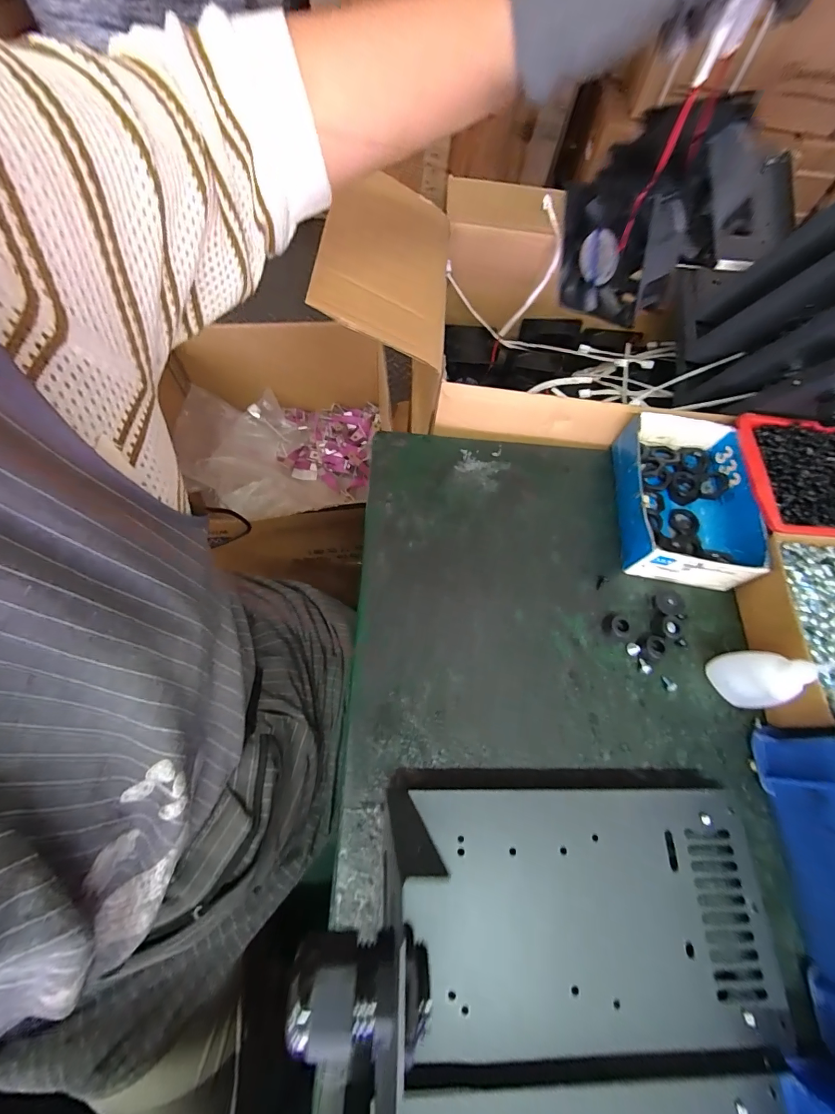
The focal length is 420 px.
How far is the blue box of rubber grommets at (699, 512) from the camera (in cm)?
41.2
